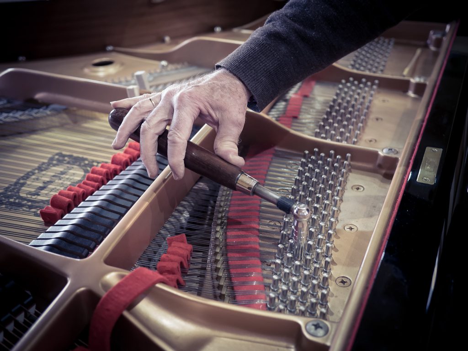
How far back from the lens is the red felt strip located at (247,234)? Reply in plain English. The depth is 36.5 inches.
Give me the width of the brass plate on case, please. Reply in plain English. 0.9 inches wide.
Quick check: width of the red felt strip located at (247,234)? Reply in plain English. I'd say 1.7 inches.
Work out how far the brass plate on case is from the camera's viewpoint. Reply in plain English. About 35.8 inches.
